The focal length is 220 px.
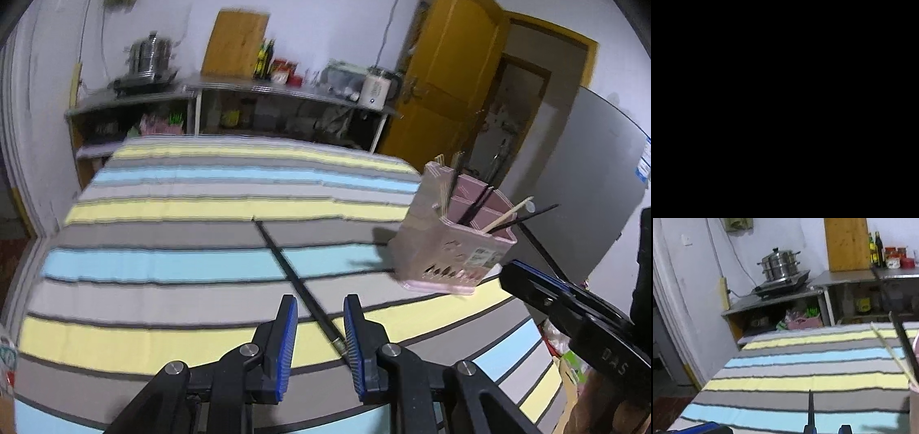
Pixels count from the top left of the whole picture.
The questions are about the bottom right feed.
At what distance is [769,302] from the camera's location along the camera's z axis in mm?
1408

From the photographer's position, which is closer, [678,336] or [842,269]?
[678,336]

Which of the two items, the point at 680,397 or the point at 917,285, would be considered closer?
the point at 917,285

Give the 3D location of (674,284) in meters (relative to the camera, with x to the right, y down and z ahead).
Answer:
(-0.703, -0.287, 1.269)

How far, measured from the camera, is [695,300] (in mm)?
1382

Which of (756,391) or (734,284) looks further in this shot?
(734,284)

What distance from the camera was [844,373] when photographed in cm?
43.0

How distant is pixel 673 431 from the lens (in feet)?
0.58

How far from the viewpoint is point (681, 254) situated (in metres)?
1.29

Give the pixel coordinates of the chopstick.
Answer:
(811, 409)

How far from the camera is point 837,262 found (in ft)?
5.21

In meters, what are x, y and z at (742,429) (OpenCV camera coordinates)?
(-0.083, 0.179, 0.364)

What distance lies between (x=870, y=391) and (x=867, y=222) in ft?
4.80

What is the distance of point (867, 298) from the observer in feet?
4.96

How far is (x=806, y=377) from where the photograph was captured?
18.01 inches

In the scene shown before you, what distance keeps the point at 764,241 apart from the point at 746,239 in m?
0.17

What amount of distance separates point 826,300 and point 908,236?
2.614 ft

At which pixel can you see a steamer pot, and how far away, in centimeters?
(778, 265), 147.5 centimeters

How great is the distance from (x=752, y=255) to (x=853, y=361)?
1627mm
